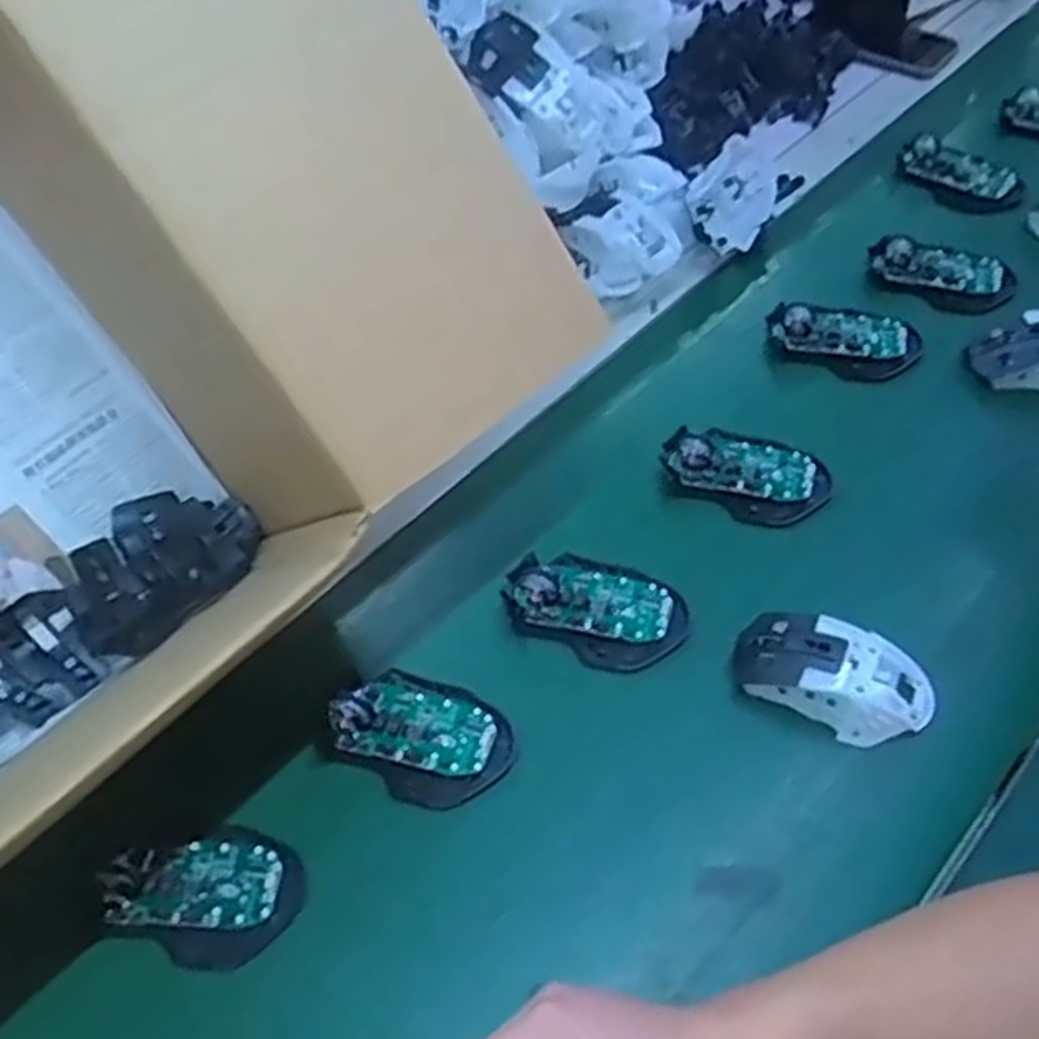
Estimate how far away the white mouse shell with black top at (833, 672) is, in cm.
56.6
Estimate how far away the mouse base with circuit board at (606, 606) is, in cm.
60.9
